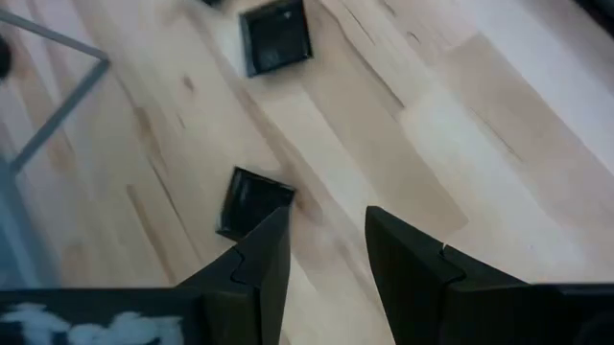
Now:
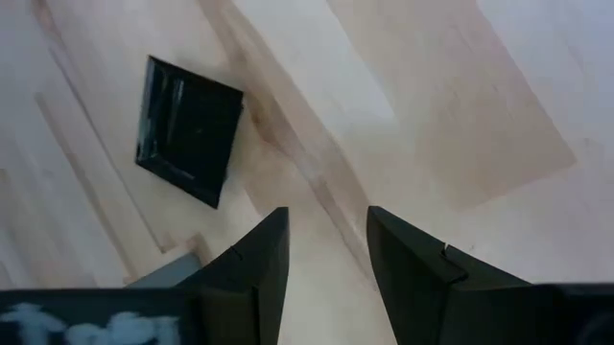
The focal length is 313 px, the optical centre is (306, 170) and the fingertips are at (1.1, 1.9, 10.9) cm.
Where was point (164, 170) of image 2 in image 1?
[234, 236]
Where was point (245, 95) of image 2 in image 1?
[295, 191]
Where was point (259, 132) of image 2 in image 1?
[302, 213]
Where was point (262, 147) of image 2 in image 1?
[304, 222]
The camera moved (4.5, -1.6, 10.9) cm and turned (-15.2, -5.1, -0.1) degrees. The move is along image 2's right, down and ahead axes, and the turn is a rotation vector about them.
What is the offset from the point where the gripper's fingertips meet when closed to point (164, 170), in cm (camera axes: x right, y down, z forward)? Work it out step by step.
In image 1: (234, 236)
Lens distortion: small
With the camera's turn undone = (234, 236) rotated by (15.2, 5.1, 0.1) degrees = (264, 151)
Shift in x = 264 - 164 = 100 px
Pixels from centre = 264 - 306 = -42 px
Depth = (focal length * move right - pixels from centre * move ahead) / shift = (313 * 4.5 - (-42) * 10.9) / 100 = (1408.5 - (-457.8)) / 100 = 1866.3 / 100 = 18.7 cm
Right of the camera = (x - centre x) * depth / focal length = (164 - 306) * 18.7 / 313 = -8.5 cm
Down from the camera = (y - centre y) * depth / focal length = (170 - 170) * 18.7 / 313 = 0.0 cm
Offset = (right, down, depth) - fingertips = (-8.5, 0.0, 18.7) - (1.1, 1.9, 10.9) = (-9.6, -1.9, 7.8) cm
Would the fingertips close on that exact spot? no
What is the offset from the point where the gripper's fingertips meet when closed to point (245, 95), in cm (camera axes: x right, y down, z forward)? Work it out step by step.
In image 1: (295, 191)
Lens distortion: small
With the camera's turn undone = (295, 191) rotated by (15.2, 5.1, 0.1) degrees = (323, 107)
Shift in x = 323 - 245 = 78 px
Pixels from centre = 323 - 306 = 17 px
Depth = (focal length * move right - pixels from centre * move ahead) / shift = (313 * 4.5 - 17 * 10.9) / 78 = (1408.5 - 185.3) / 78 = 1223.2 / 78 = 15.7 cm
Right of the camera = (x - centre x) * depth / focal length = (245 - 306) * 15.7 / 313 = -3.1 cm
Down from the camera = (y - centre y) * depth / focal length = (95 - 170) * 15.7 / 313 = -3.8 cm
Offset = (right, down, depth) - fingertips = (-3.1, -3.8, 15.7) - (1.1, 1.9, 10.9) = (-4.2, -5.7, 4.8) cm
Would the fingertips close on that exact spot? no
